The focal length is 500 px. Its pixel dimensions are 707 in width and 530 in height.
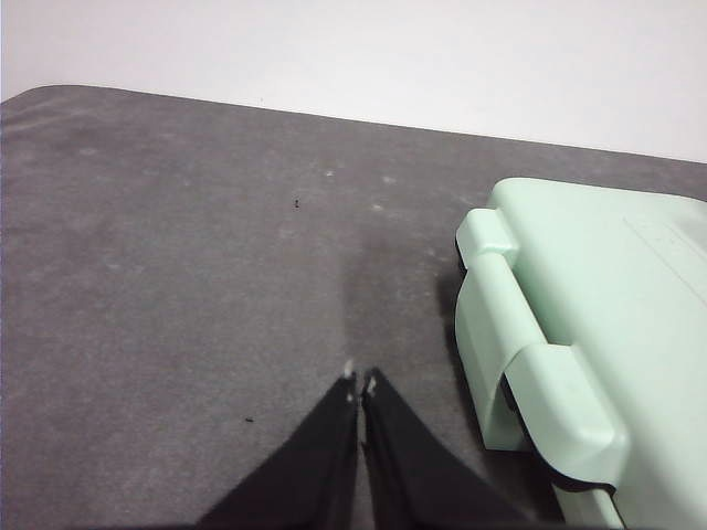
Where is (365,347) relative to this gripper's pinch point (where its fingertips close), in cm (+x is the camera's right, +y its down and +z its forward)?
(0.1, 2.1, 18.6)

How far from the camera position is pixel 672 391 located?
18.0cm

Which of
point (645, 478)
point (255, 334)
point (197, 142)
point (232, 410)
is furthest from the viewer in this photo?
point (197, 142)

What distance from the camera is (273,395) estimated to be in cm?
26.7

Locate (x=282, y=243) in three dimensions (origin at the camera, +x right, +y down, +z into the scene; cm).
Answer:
(-6.3, -1.8, 39.8)

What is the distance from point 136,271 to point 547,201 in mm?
273

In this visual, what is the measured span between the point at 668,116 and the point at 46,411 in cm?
80.9

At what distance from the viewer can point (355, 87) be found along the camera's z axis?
680 mm

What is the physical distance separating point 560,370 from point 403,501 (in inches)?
5.66

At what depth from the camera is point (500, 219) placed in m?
0.302

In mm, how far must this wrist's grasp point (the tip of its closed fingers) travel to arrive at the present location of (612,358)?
119

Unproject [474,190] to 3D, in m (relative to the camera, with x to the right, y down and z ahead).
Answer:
(0.122, -0.082, 0.545)

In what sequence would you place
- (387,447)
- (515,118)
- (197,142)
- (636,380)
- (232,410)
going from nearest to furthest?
(387,447) → (636,380) → (232,410) → (197,142) → (515,118)

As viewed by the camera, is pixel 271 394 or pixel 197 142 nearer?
pixel 271 394

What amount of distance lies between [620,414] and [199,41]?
64.9cm

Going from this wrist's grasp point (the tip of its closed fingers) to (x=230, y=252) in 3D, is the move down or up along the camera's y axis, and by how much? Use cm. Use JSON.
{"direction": "up", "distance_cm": 4.0}

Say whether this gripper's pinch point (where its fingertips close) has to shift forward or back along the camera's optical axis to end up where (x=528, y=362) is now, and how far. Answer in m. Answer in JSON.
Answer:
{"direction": "forward", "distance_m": 0.080}

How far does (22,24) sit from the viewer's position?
24.47 inches

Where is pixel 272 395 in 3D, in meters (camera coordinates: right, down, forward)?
(-0.048, 0.069, 0.267)

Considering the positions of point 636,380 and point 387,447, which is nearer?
point 387,447

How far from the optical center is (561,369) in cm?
19.6

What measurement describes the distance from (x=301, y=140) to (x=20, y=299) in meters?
0.368

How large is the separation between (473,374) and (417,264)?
0.474 ft

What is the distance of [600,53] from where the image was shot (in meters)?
0.667

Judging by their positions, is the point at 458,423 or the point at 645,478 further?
the point at 458,423

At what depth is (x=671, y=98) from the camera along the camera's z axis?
70.4cm

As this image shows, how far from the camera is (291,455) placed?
82 mm
